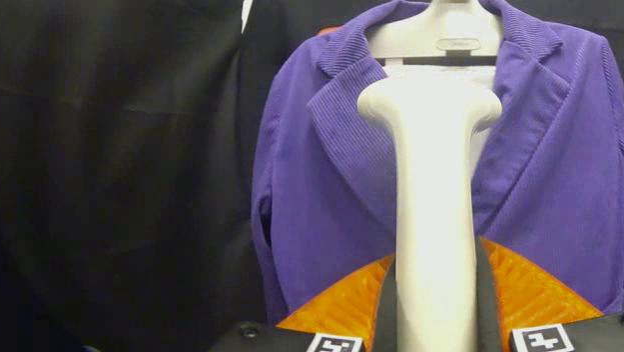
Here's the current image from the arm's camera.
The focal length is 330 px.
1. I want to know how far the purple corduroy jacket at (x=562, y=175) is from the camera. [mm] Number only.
250
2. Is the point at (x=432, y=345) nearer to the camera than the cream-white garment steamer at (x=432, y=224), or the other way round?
point at (x=432, y=345)
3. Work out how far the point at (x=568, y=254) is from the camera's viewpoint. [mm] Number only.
240
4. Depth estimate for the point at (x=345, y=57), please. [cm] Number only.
32
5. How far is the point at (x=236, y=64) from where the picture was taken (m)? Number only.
1.17
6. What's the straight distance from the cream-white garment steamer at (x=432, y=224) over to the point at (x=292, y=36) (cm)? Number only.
118
